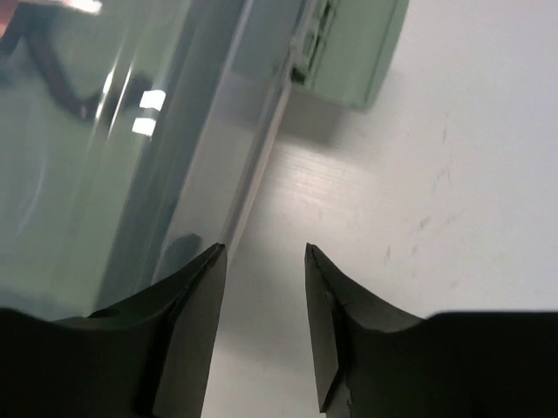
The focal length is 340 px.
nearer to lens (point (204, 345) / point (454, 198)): point (204, 345)
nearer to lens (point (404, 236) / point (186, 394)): point (186, 394)
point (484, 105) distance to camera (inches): 11.8
